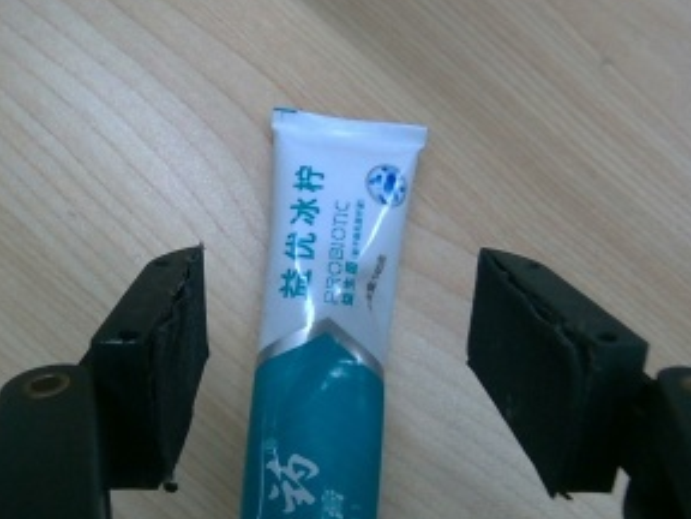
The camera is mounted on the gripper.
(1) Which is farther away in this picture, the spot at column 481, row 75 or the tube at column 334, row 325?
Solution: The spot at column 481, row 75
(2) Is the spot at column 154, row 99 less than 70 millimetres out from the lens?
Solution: No
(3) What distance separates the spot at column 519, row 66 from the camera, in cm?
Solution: Around 17.9 centimetres
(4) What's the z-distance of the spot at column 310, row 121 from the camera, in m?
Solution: Around 0.153 metres
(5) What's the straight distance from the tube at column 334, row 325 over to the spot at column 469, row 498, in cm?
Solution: Around 6.4 centimetres
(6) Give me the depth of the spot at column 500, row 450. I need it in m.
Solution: Around 0.154 metres
